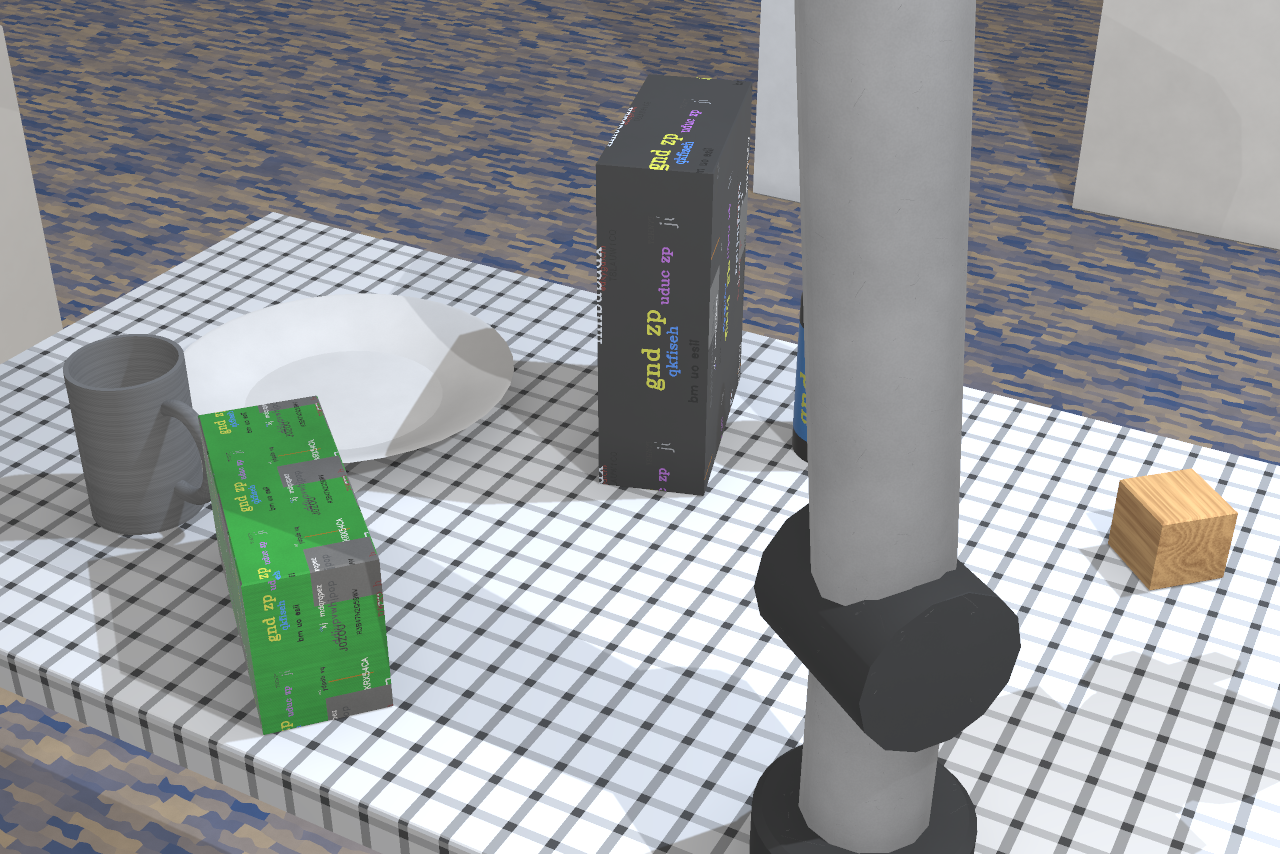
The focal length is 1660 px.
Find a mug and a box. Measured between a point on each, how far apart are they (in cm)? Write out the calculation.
Mug: pixel (137, 433), depth ≈ 94.3 cm
Box: pixel (671, 280), depth ≈ 94.3 cm
Gap in the image plane ≈ 31.6 cm
Depth gap = 94.3 - 94.3 = 0.0 cm
Distance = sqrt(gap in the image plane^2 + depth gap^2) = sqrt(31.6^2 + 0.0^2) = 31.6 cm
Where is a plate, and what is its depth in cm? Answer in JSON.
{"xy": [358, 368], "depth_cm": 114.1}
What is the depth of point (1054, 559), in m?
0.961
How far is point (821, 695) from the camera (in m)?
0.689
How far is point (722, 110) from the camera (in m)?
0.985
